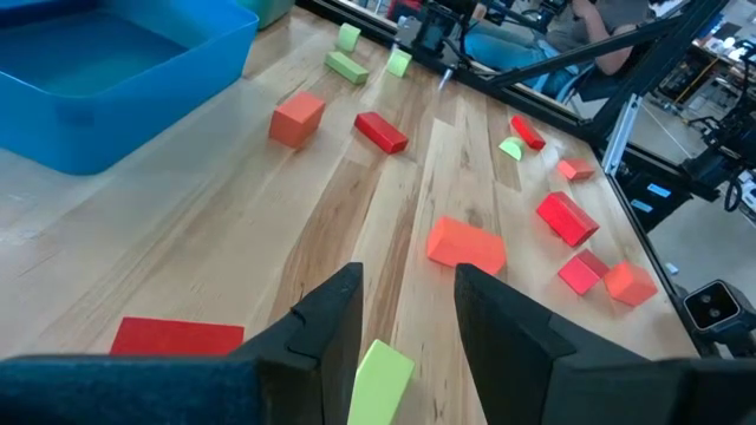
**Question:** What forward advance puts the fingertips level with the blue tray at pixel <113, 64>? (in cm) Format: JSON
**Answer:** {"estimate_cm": 29.2}

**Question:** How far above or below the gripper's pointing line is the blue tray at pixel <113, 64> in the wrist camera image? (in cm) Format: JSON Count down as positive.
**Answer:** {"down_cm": -6.9}

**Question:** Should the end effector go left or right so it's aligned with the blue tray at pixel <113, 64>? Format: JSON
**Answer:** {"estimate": "left"}

